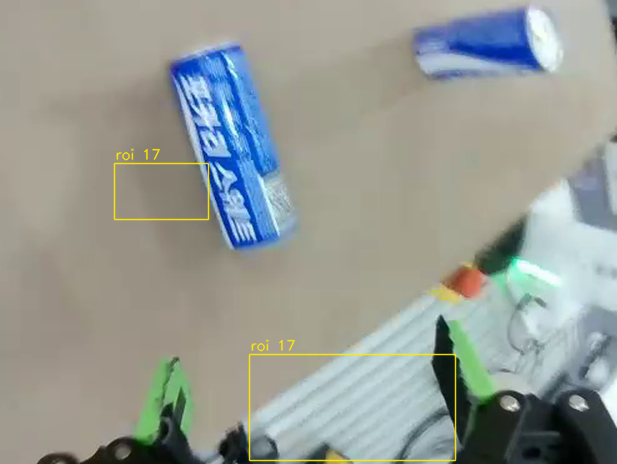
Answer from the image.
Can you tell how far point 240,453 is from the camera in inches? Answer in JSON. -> {"answer_in": 20.5}
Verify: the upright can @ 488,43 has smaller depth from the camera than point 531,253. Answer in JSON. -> {"answer": true}
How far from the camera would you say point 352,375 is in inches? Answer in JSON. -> {"answer_in": 23.4}
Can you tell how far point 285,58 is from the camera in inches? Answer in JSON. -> {"answer_in": 13.1}
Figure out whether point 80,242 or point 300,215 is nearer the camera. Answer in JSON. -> {"answer": "point 80,242"}
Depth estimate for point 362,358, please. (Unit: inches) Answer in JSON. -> {"answer_in": 23.5}
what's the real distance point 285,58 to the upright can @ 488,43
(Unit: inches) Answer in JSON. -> {"answer_in": 6.2}
